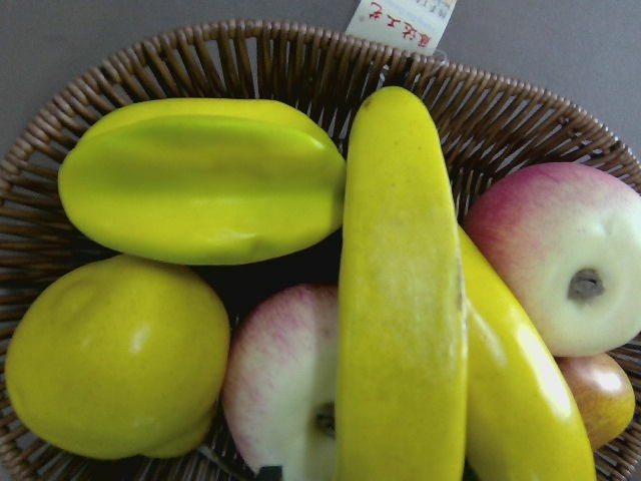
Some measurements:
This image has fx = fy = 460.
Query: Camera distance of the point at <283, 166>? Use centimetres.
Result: approx. 16.1 centimetres
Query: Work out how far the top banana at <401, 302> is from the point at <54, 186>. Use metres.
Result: approx. 0.139 metres
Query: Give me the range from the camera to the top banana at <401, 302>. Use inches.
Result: approx. 5.2 inches
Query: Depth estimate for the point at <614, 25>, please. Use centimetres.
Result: approx. 25.3 centimetres
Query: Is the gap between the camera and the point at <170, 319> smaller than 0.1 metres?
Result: no
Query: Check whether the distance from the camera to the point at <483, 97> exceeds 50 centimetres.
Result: no
